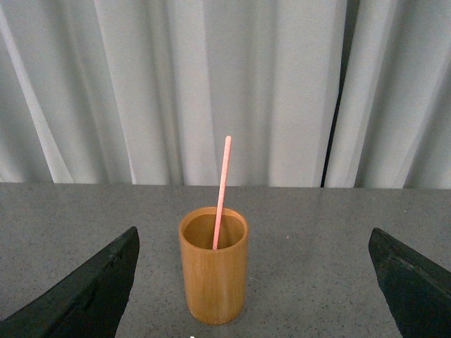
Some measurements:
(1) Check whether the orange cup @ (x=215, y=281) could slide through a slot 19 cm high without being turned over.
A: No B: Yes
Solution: B
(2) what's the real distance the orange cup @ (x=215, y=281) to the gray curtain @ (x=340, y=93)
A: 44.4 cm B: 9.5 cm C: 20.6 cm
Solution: A
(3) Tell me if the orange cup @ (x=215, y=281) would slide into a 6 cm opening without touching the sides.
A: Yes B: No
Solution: B
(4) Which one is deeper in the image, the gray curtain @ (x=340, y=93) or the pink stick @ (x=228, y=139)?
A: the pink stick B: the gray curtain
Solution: B
